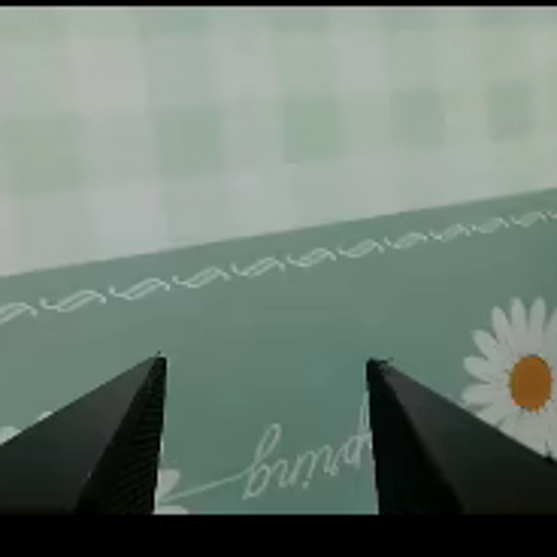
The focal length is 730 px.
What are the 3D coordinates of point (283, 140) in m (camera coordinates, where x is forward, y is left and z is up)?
(0.421, -0.003, 0.080)

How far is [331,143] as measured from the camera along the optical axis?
435 millimetres

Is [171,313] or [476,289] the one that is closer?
[171,313]

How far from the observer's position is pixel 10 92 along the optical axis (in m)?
0.357

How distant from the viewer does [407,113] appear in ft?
1.509

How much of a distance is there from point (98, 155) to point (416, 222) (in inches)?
7.95

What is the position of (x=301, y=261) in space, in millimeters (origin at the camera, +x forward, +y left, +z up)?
(425, -13, 10)

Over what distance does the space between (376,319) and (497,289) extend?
98mm

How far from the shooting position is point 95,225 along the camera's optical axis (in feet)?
1.224

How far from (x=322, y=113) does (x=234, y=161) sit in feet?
0.215

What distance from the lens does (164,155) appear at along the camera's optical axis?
39.0 cm

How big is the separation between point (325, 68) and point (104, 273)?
18.1 centimetres

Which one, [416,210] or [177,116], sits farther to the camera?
[416,210]

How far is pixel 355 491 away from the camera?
433 mm

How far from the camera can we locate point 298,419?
41.9 cm

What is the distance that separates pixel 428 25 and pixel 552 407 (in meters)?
0.272

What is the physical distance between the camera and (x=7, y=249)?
35.4cm

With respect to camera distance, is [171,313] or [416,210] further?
[416,210]

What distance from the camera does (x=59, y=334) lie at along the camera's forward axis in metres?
0.363

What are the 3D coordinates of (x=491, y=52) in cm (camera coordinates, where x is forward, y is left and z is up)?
(49.1, -14.4, 15.3)

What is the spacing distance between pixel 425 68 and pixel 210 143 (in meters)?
0.159
